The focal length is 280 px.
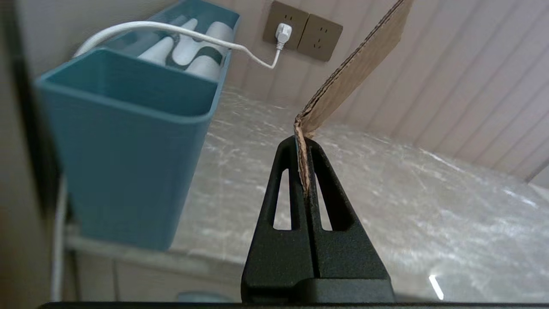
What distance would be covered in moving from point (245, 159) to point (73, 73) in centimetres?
31.7

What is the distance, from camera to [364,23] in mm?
634

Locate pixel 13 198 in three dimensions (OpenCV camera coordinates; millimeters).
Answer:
(-224, 35, 235)

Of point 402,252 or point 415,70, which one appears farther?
point 415,70

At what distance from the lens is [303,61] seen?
2.241 ft

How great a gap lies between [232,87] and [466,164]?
28.11 inches

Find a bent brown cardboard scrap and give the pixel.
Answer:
(351, 73)

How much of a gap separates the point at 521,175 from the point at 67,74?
117.6 centimetres

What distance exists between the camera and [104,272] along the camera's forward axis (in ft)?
1.257

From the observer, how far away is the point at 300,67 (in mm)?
692

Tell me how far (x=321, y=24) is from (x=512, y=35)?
1.499ft

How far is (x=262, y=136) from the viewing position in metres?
0.591

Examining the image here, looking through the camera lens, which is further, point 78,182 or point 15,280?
point 15,280

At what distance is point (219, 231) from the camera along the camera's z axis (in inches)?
13.97

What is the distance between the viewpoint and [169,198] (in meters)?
0.246

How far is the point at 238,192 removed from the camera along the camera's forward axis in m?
0.424

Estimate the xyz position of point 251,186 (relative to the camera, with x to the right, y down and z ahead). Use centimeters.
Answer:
(-4.0, 4.6, 44.7)

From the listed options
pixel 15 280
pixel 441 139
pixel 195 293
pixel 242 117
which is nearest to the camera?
pixel 15 280
